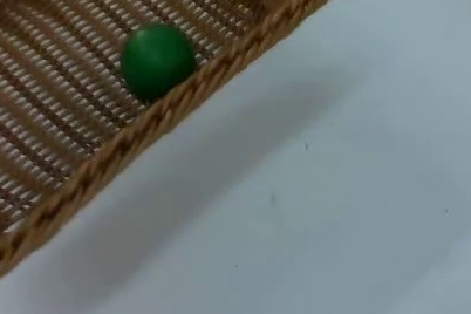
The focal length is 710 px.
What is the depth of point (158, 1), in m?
0.490
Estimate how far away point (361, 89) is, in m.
0.626
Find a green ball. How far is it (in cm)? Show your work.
Pixel: (157, 61)
Edge pixels: (126, 81), (185, 37)
Apparent size = √((185 - 126)² + (81 - 37)²) = 74 px
Real size ≈ 4.6 cm
Depth = focal length × real size / apparent size = 710 × 4.6 / 74 = 44.1 cm
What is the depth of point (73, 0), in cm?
49.0
